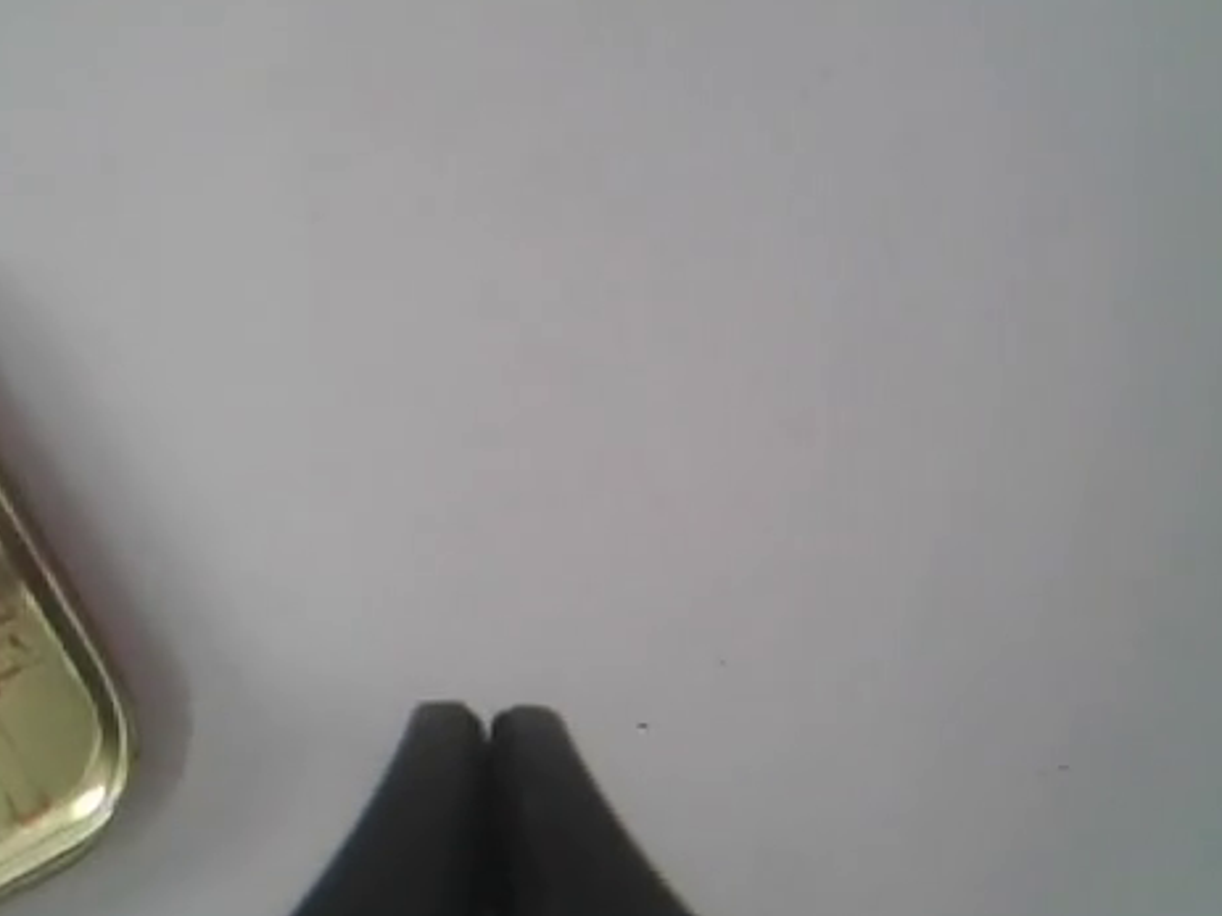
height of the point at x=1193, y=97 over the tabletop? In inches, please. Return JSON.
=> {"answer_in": 0.0}
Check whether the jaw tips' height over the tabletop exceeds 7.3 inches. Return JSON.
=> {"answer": false}
